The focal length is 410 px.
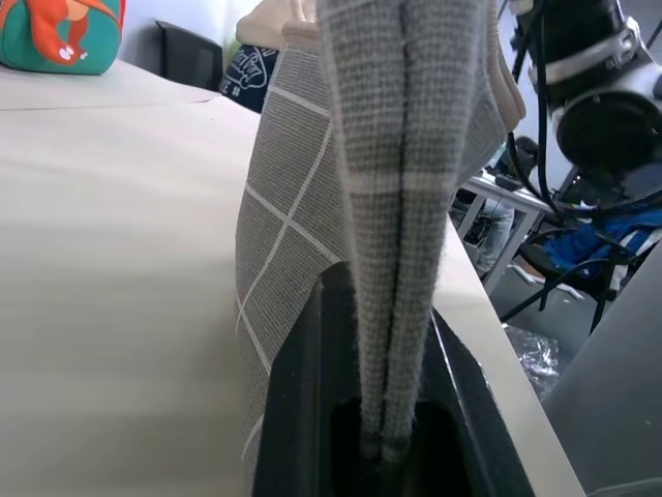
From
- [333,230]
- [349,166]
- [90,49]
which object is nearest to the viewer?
[349,166]

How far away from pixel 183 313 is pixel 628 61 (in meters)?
0.309

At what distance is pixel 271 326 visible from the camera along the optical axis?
12.5 centimetres

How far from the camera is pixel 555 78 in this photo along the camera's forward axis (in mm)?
270

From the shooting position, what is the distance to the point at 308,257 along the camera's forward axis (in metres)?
0.114

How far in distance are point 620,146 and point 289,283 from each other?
0.260 meters

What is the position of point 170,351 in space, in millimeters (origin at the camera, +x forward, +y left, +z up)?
(154, 60, -38)

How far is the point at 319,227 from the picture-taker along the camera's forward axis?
4.45 inches

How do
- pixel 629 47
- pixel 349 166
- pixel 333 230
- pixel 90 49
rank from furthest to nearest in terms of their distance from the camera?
pixel 90 49 → pixel 629 47 → pixel 333 230 → pixel 349 166

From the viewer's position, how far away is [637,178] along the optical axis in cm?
26.9

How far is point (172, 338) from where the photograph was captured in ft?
0.528

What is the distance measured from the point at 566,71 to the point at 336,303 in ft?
0.918

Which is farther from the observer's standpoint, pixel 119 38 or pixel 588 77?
pixel 119 38

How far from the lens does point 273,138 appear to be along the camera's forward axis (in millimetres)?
138

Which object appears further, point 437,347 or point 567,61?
point 567,61

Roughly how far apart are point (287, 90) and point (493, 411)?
11.3cm

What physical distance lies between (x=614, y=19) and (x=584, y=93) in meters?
0.045

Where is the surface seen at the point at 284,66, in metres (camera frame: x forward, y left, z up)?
(0.138, 0.015, 0.062)

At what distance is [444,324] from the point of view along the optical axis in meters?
0.073

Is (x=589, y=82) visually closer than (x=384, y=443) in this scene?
No

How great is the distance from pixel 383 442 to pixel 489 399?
1.8 cm

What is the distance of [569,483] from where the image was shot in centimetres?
18.2

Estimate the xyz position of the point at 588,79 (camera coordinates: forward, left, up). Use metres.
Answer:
(0.264, -0.170, 0.113)
